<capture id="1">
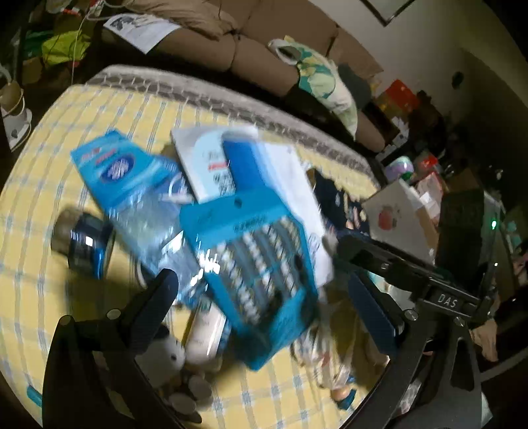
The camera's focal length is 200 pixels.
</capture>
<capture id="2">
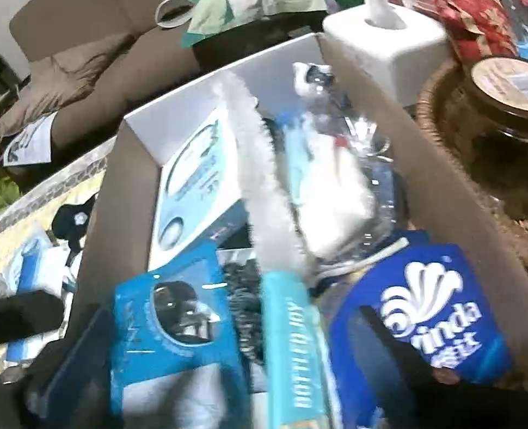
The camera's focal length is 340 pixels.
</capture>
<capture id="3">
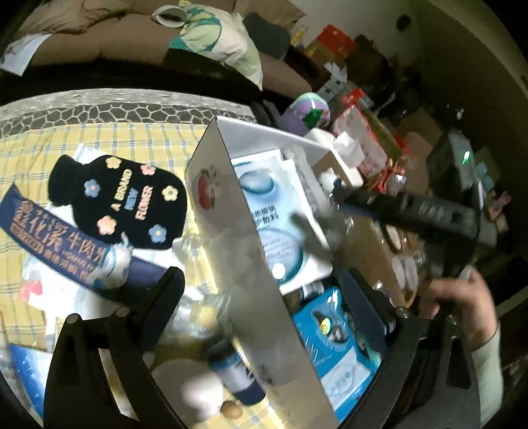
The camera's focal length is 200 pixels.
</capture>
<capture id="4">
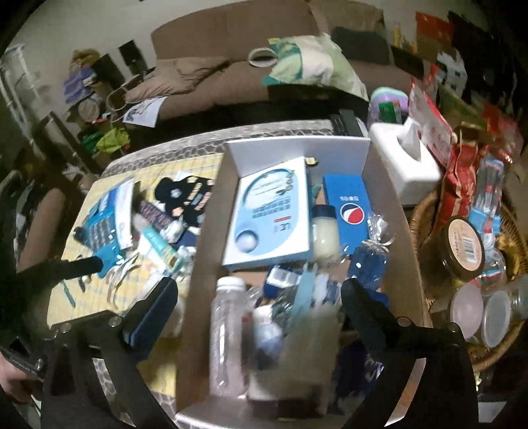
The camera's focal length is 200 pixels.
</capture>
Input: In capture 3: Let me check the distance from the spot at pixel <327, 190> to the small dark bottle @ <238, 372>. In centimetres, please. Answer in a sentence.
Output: The real-world distance between the spot at pixel <327, 190> and the small dark bottle @ <238, 372> is approximately 30.1 cm.
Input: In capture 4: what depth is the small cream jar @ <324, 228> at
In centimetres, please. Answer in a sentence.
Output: From the lens, the small cream jar @ <324, 228> is about 26.6 cm away.
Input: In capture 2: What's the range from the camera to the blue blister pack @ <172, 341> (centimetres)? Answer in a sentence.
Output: From the lens, the blue blister pack @ <172, 341> is about 19.1 cm away.
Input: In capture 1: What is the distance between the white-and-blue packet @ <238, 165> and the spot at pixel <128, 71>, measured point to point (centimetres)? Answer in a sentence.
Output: The straight-line distance between the white-and-blue packet @ <238, 165> and the spot at pixel <128, 71> is 30.7 cm.
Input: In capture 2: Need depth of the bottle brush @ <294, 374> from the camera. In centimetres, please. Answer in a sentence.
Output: The distance from the camera to the bottle brush @ <294, 374> is 13.9 cm.
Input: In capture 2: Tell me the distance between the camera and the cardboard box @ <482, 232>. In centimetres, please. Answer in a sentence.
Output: As far as I can tell, the cardboard box @ <482, 232> is 14.7 cm from the camera.
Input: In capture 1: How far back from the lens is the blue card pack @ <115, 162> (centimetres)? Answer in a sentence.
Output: The blue card pack @ <115, 162> is at a depth of 14.9 cm.
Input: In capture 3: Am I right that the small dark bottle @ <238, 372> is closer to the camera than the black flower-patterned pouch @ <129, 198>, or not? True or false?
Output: true
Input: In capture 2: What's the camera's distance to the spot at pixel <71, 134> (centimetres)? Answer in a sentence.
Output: The camera sees the spot at pixel <71, 134> at a depth of 101.2 cm.
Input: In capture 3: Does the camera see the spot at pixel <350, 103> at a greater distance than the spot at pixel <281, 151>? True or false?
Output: true
